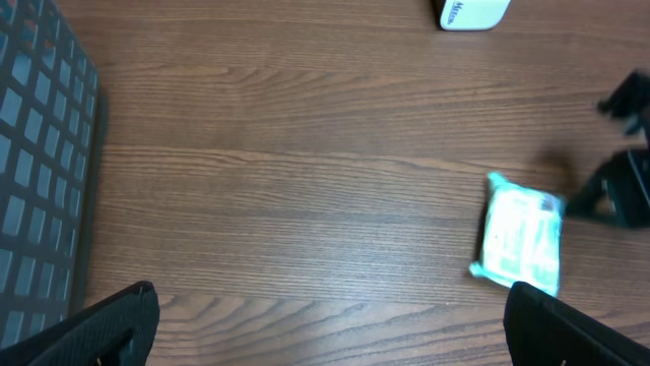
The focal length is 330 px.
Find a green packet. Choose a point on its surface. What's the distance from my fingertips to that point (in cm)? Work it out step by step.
Where the fingertips would meet: pixel (322, 300), depth: about 9.5 cm
Green packet: pixel (520, 250), depth: about 31.4 cm
Forward = object depth - fingertip depth = 31.4 - 9.5 = 21.9 cm
Right of the fingertips: about 18.8 cm
Down from the fingertips: about 3.1 cm
Total distance = sqrt(forward^2 + right^2 + down^2) = sqrt(21.9^2 + 18.8^2 + 3.1^2) = 29.0 cm
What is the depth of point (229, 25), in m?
0.46
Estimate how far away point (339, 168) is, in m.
0.38
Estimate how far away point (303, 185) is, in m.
0.37
